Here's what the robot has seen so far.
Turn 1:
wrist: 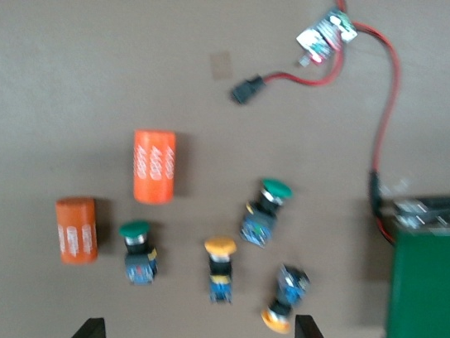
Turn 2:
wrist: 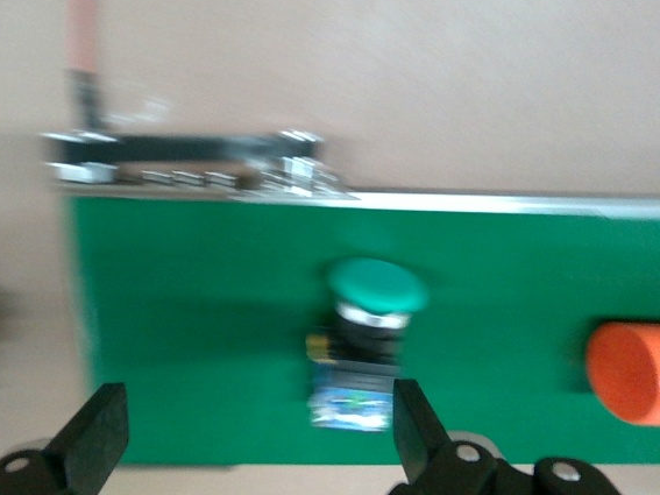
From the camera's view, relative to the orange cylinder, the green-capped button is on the left.
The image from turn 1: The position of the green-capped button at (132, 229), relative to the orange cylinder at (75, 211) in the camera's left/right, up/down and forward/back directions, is 6.5 cm to the right, 2.4 cm down and 1.8 cm forward.
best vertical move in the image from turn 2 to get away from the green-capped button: down
